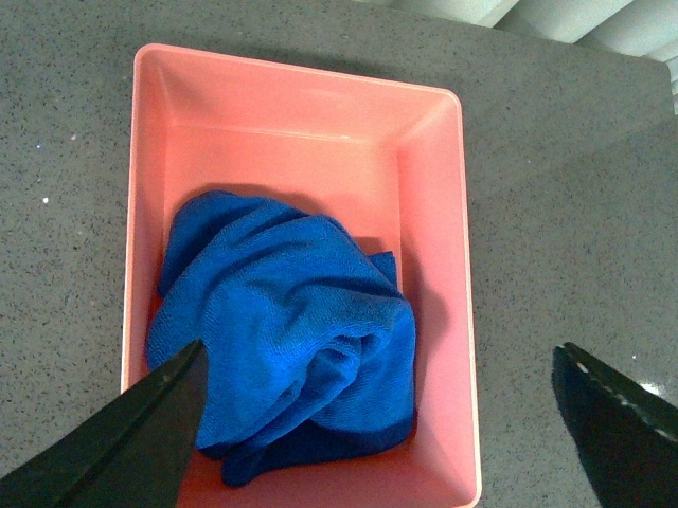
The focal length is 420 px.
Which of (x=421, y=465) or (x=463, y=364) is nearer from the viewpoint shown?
(x=463, y=364)

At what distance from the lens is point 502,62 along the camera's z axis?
51.8 cm

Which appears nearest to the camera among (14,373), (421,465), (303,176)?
(14,373)

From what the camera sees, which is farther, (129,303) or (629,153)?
(629,153)

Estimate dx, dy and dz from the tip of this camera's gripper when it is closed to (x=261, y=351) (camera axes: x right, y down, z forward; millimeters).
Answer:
(-64, 45, 205)

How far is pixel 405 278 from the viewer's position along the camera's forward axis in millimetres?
424

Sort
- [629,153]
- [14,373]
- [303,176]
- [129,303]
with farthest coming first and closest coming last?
[629,153] > [303,176] > [14,373] > [129,303]

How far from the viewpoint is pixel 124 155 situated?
364 millimetres

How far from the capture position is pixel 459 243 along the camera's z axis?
340 millimetres

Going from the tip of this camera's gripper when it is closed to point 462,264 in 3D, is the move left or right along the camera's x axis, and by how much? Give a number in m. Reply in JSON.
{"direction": "right", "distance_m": 0.091}

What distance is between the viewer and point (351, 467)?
362mm

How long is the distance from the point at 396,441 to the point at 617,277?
14.31 inches

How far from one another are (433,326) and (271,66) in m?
0.250

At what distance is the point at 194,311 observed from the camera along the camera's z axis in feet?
1.021

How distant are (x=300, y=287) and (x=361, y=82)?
0.552 ft

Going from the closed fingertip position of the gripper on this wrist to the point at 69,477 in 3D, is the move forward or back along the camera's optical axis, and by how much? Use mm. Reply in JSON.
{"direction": "back", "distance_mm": 40}

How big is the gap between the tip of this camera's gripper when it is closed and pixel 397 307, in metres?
0.254

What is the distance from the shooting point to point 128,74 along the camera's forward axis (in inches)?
14.69

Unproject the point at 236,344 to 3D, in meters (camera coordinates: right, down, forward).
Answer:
(-0.076, 0.063, 0.312)

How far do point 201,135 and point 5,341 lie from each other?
0.226 meters

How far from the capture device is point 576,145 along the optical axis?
0.540 m

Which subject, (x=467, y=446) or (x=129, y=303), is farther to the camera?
(x=467, y=446)

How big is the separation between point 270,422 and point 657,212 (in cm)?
57.6

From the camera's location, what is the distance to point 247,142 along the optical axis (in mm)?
395

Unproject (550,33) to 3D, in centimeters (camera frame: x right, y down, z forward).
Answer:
(26.7, -28.6, 52.8)

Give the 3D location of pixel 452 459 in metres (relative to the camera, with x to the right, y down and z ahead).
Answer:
(0.093, 0.164, 0.342)

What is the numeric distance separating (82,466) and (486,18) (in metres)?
0.579
